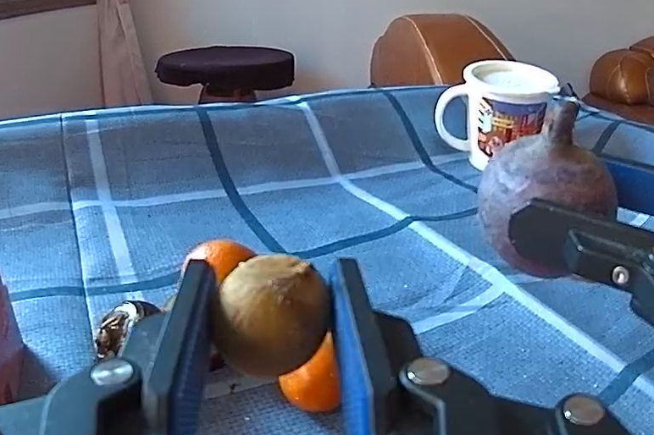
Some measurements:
<question>If this photo were flipped vertically, which side of the small tan-brown round fruit at <274, 311> would the white mug appear on, right or left?</question>
<answer>right</answer>
<question>Suppose the small tan-brown round fruit at <274, 311> was accidentally set down in the white mug's spot. To return it, should it go left or right in this view?</question>
<answer>left</answer>
<question>Adding atmospheric haze in post, where far objects fade toward gray, which of the small tan-brown round fruit at <274, 311> or the white mug would keep more of its original color?</question>
<answer>the small tan-brown round fruit</answer>
<question>If a robot cleared objects in order of distance from the camera, nearest first, would the small tan-brown round fruit at <274, 311> be cleared before the white mug?</question>
<answer>yes</answer>
